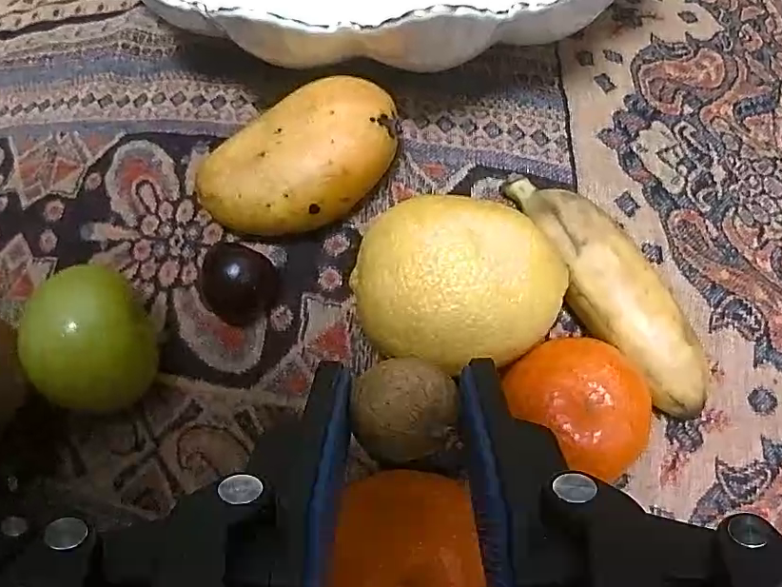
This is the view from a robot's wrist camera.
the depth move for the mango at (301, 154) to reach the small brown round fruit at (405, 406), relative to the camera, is closer
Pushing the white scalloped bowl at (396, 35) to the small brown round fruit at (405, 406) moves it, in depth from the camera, closer
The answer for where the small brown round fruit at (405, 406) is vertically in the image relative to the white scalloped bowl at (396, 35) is down.
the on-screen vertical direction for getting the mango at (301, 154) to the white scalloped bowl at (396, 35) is up
